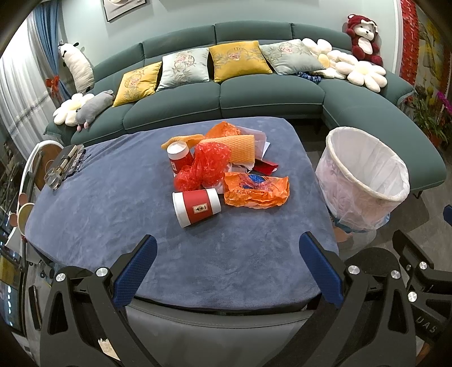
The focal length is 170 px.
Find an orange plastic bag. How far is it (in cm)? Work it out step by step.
Pixel: (256, 190)
Endpoints: (225, 188), (289, 194)
Apparent span = √((289 − 225)² + (194 − 188)²) = 64 px
Real span ≈ 13.5 cm
Depth = focal length × real span / apparent span = 170 × 13.5 / 64 = 35.9 cm
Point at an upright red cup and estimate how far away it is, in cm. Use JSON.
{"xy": [178, 157], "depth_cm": 39.3}
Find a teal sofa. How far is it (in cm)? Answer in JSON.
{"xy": [271, 93], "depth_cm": 93.9}
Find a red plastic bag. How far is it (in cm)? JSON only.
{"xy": [206, 166], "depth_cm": 35.4}
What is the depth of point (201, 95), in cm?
100.2
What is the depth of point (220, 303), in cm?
24.4
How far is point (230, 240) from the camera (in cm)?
32.1
